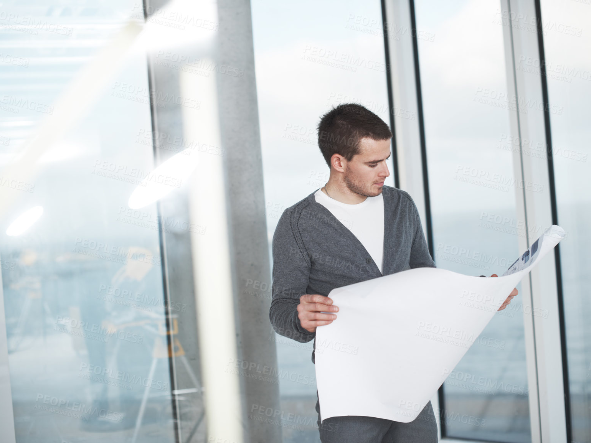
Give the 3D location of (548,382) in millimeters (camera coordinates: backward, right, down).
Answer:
(-2256, 1152, 733)

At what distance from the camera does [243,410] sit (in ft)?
8.20

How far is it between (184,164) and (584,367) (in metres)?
2.05

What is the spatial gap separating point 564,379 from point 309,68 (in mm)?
1961

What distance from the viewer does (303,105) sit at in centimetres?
265

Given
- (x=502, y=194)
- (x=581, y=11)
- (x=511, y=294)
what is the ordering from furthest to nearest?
(x=502, y=194) → (x=581, y=11) → (x=511, y=294)

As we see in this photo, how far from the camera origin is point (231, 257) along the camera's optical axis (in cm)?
248

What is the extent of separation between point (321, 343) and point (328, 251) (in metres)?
0.30

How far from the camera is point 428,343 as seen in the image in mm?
1255

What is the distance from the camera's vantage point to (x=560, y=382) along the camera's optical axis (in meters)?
2.24

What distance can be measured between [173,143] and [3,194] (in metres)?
0.76

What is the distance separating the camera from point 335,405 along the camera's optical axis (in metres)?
1.32

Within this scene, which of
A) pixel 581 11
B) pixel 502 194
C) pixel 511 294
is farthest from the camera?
pixel 502 194

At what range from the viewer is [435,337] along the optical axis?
4.09 ft

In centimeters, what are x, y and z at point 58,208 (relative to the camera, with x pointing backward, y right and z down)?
(-229, -107, -6)

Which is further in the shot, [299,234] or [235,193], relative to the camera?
[235,193]

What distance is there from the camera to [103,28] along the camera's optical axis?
7.74 ft

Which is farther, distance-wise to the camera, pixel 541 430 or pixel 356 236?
pixel 541 430

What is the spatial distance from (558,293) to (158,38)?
7.25ft

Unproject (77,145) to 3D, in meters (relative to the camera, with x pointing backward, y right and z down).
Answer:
(-2.33, -1.00, -0.35)

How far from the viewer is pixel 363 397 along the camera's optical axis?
51.7 inches

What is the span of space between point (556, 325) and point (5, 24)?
2.78 meters
